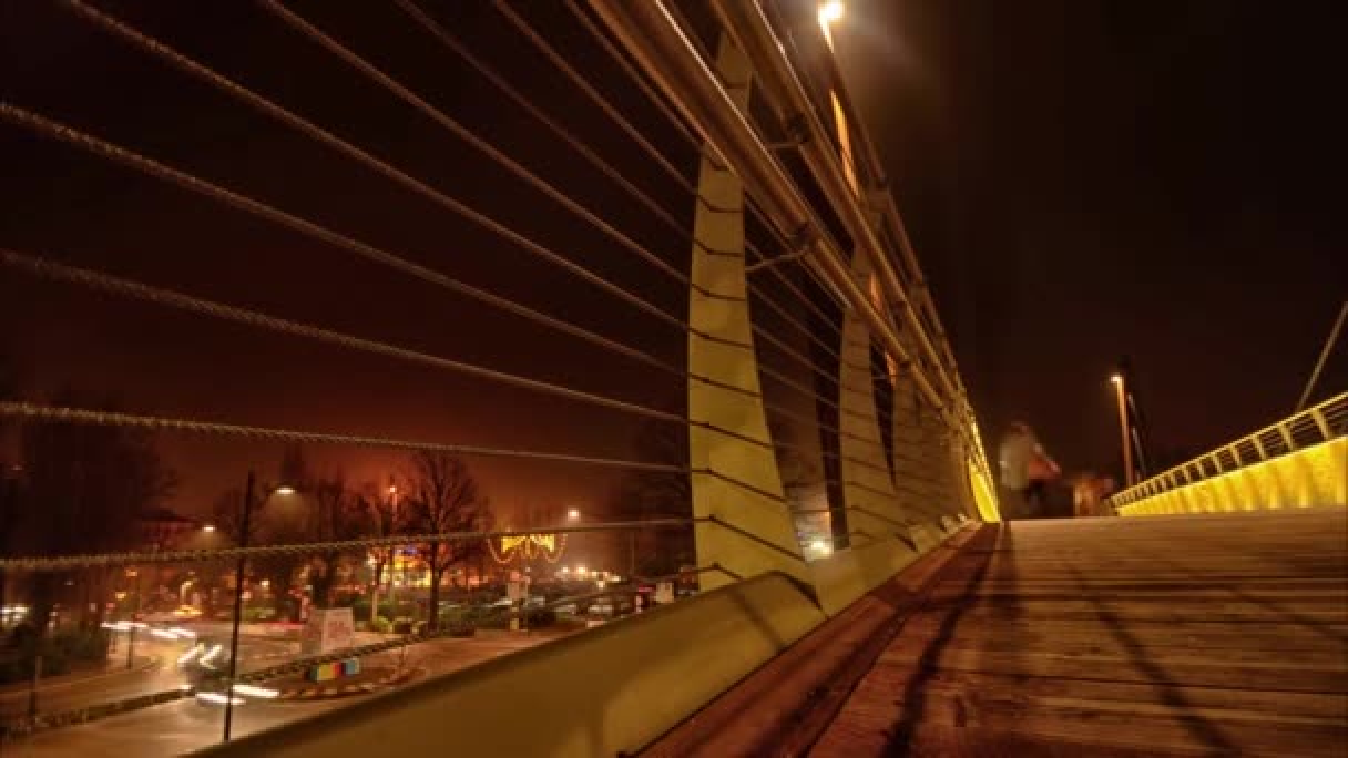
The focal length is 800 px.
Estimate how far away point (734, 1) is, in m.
1.744
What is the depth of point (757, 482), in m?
1.947
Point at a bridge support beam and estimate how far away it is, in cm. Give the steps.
Pixel: (732, 388)
Edge pixels: (723, 38), (741, 575)
Apparent size = sqrt((741 - 723)^2 + (575 - 38)^2) = 537 px
Physical size ≈ 131.5 cm
Depth = focal length * physical size / apparent size = 800 * 131.5 / 537 = 195.9 cm
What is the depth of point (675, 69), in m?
1.579
